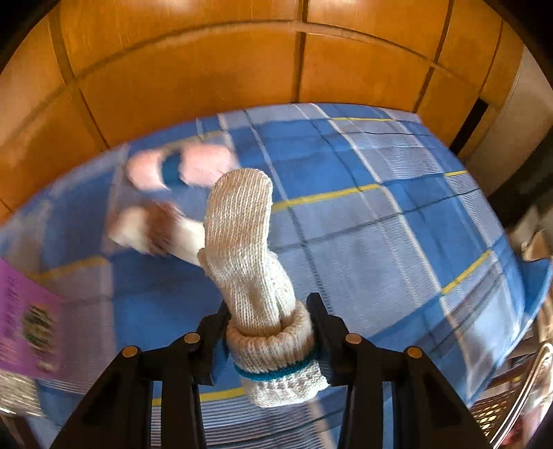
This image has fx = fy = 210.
Q: Depth estimate for the bed located at (380, 225), please. Tell me briefly.
A: About 8.8 in from the camera.
Q: Now find how far the bed located at (380, 225) is from the brown scrunchie located at (155, 231). Tell me briefly.
A: About 9.4 in apart.
Q: The spot at pixel (277, 135) or the spot at pixel (365, 325): which one is nearer the camera? Answer in a sentence.
A: The spot at pixel (365, 325) is nearer.
Q: As seen in the photo, which lies farther from the camera: the spot at pixel (290, 129) or the brown scrunchie located at (155, 231)? Answer in a sentence.
A: I think the spot at pixel (290, 129).
Q: Using depth, how far is the spot at pixel (352, 299) from the spot at pixel (290, 129)? Tell me briefly.
A: ~10.2 in
Q: How far does the camera sit from the spot at pixel (149, 198)? Answer in a sentence.
A: The spot at pixel (149, 198) sits about 9.1 in away.
Q: what is distance between the spot at pixel (277, 135) and the spot at pixel (175, 354)
Tell me briefly.
A: Just about 11.9 in.
Q: What is the true 3D distance from the spot at pixel (353, 210) to the spot at pixel (149, 198)? Tell me briefly.
A: Close to 9.8 in.
